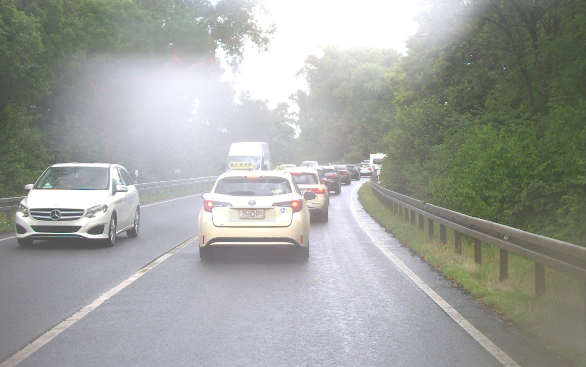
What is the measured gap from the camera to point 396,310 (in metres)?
11.0

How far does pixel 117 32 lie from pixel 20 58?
1801 cm

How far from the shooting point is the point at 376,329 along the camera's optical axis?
9.88 metres

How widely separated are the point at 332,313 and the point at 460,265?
4.30 m

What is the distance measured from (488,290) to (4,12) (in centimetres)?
2362

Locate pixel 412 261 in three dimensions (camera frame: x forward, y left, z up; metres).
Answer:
(16.56, -1.93, -1.28)

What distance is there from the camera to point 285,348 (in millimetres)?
8839

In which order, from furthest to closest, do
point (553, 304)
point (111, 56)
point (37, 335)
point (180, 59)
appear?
point (180, 59), point (111, 56), point (553, 304), point (37, 335)

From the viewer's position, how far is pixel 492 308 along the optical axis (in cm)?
1114

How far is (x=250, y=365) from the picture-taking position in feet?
26.3

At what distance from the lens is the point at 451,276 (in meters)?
14.2

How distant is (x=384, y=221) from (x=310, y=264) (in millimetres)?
12291

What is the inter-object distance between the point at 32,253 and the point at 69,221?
1.96 metres

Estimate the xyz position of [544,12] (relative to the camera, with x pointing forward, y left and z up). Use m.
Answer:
(31.23, -7.56, 4.93)

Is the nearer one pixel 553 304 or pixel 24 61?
pixel 553 304

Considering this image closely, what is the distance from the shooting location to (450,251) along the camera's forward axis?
18140mm

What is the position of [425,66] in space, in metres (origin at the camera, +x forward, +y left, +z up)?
(45.26, -5.84, 4.87)

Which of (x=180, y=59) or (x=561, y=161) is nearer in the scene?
(x=561, y=161)

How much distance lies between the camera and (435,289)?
12.9m

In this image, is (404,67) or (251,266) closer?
(251,266)

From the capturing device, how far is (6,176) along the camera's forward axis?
3271cm

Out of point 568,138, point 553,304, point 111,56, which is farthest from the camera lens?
point 111,56

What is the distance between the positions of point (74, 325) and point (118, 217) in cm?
1006
